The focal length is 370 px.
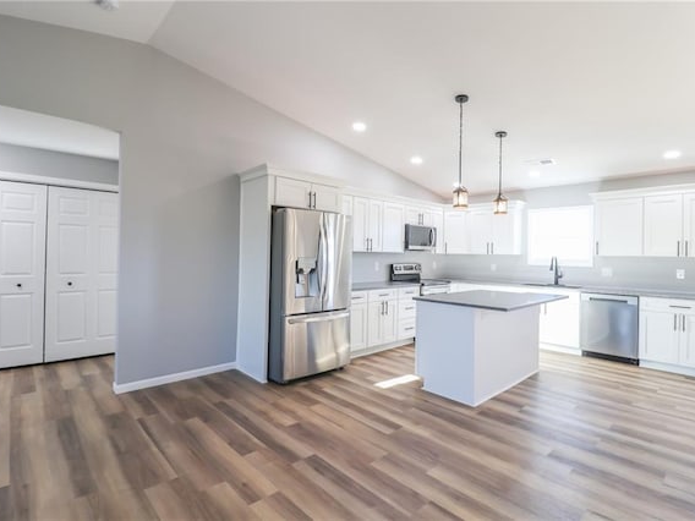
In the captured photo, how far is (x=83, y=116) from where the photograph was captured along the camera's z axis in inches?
125

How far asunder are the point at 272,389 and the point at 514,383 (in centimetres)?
251

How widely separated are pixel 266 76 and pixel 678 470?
15.1 ft

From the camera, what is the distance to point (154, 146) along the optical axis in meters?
3.60

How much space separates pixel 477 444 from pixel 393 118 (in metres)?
3.46

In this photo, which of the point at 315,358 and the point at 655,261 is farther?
the point at 655,261

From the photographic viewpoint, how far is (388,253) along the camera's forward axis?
6065 mm

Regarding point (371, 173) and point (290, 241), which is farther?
point (371, 173)

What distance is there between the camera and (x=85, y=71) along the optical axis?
3170mm

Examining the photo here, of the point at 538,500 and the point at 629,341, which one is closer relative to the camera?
the point at 538,500

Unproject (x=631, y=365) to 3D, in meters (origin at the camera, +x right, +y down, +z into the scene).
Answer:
(3.50, 1.29, 4.68)

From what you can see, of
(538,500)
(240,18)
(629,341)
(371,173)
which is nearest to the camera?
(538,500)

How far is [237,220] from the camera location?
421cm

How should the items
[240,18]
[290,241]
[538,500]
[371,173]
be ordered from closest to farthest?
[538,500] < [240,18] < [290,241] < [371,173]

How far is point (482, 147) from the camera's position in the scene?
4.80 m

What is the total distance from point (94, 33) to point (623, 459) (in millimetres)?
5325

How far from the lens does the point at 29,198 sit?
400cm

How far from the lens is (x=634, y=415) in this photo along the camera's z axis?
10.5ft

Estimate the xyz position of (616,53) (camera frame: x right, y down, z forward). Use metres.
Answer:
(2.00, -1.55, 2.83)

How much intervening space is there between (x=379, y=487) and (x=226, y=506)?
2.79ft

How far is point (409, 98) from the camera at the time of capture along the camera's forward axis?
385 centimetres

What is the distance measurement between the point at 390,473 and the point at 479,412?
49.9 inches

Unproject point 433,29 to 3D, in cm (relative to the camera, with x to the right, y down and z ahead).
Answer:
(66, -177, 285)
